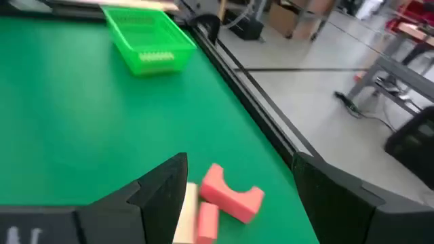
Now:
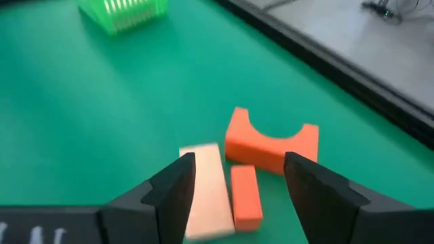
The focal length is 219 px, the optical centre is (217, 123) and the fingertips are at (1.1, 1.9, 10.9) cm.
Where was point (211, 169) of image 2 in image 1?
[188, 199]
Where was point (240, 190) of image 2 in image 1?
[205, 219]
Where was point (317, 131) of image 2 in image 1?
[261, 195]
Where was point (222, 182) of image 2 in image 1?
[193, 211]
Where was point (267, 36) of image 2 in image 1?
[244, 107]
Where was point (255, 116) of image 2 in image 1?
[226, 173]
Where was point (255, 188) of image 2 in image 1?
[216, 220]
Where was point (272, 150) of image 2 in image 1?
[231, 198]
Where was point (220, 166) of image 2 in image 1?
[194, 200]
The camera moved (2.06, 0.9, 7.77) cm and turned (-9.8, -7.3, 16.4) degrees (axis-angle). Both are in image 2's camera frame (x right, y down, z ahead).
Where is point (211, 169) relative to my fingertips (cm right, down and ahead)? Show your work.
In image 1: (188, 199)
Lens distortion: small
Corrected for the turn = (188, 199) rotated by (9.8, 7.3, -16.4) degrees = (233, 160)
Disparity in x = 233 - 211 = 22 px
Pixels from centre = 233 - 217 = 16 px
Depth = (focal length * move right - pixels from centre * move ahead) / disparity = (219 * 2.06 - 16 * 7.77) / 22 = (451.14 - 124.32) / 22 = 326.82 / 22 = 14.9 cm
Right of the camera = (x - centre x) * depth / focal length = (211 - 217) * 14.9 / 219 = -0.4 cm
Down from the camera = (y - centre y) * depth / focal length = (169 - 123) * 14.9 / 219 = 3.1 cm
Offset = (right, down, depth) - fingertips = (-0.4, 3.1, 14.9) - (1.1, 1.9, 10.9) = (-1.5, 1.2, 4.0) cm
Would closing now pinch that exact spot? no
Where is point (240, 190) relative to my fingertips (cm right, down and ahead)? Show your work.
In image 1: (205, 219)
Lens distortion: small
Corrected for the turn = (205, 219) rotated by (9.8, 7.3, -16.4) degrees = (254, 174)
Disparity in y = 174 - 190 = -16 px
Pixels from centre = 174 - 123 = 51 px
Depth = (focal length * move down - pixels from centre * move ahead) / disparity = (219 * 0.9 - 51 * 7.77) / (-16) = (197.1 - 396.27) / (-16) = -199.17 / (-16) = 12.4 cm
Right of the camera = (x - centre x) * depth / focal length = (240 - 217) * 12.4 / 219 = 1.3 cm
Down from the camera = (y - centre y) * depth / focal length = (190 - 123) * 12.4 / 219 = 3.8 cm
Offset = (right, down, depth) - fingertips = (1.3, 3.8, 12.4) - (1.1, 1.9, 10.9) = (0.2, 1.9, 1.5) cm
Would closing now pinch that exact spot? no
